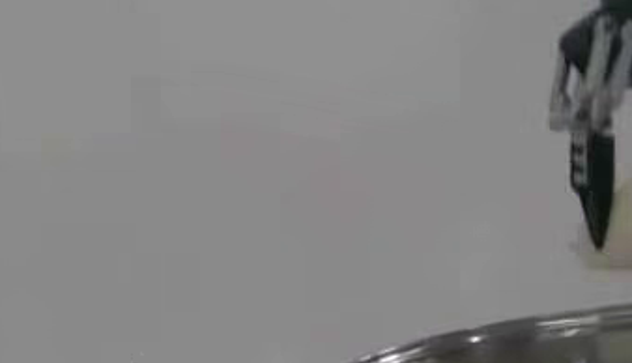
Looking at this photo, what's the depth of the surface at (240, 21)?
A. 33 cm B. 70 cm
Answer: B.
distance the surface at (619, 219) and the surface at (137, 51)
A. 21 cm B. 13 cm C. 33 cm D. 52 cm
Answer: D.
please estimate depth for the surface at (238, 240)
A. 189 cm B. 68 cm C. 41 cm D. 114 cm
Answer: B.
Which one is closer up, the surface at (114, 45) or the surface at (515, 30)?
A. the surface at (515, 30) B. the surface at (114, 45)
Answer: B.
Length of the straight line joining the surface at (114, 45) and the surface at (515, 30)?
A. 222 cm B. 101 cm C. 46 cm
Answer: C.
Compare the depth of the surface at (150, 57) and the surface at (619, 219). Which is farther?
A. the surface at (619, 219) B. the surface at (150, 57)
Answer: B.
Is the surface at (137, 51) at less than 100 cm from the camera?
A. Yes B. No
Answer: A.
Find the distance between the surface at (150, 57) and the surface at (238, 240).
A. 6 cm B. 23 cm C. 12 cm
Answer: B.
